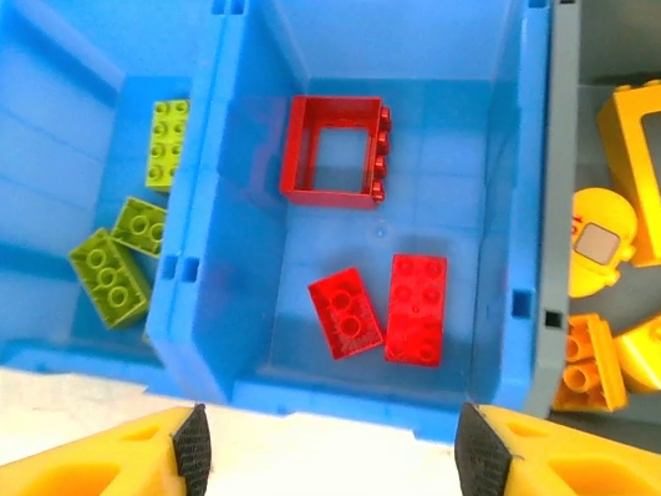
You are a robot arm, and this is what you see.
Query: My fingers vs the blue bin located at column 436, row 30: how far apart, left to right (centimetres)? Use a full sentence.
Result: The lateral shift required before the jaws line up with the blue bin located at column 436, row 30 is 6.1 cm to the right.
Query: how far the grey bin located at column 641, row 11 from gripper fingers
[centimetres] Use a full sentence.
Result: Measured at the fingertips, my distance to the grey bin located at column 641, row 11 is 26.1 cm.
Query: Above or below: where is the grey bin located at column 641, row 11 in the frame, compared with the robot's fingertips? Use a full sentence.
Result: In the frame, the grey bin located at column 641, row 11 is above the robot's fingertips.
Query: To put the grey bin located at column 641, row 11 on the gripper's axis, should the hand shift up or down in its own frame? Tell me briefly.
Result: Move up.
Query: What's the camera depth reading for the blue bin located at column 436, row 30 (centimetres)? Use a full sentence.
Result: The picture puts the blue bin located at column 436, row 30 at a depth of 27.8 cm.
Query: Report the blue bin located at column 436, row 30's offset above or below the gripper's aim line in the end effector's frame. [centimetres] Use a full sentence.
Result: In the end effector frame, the vertical misalignment between the approach axis and the blue bin located at column 436, row 30 is 6.1 cm up.
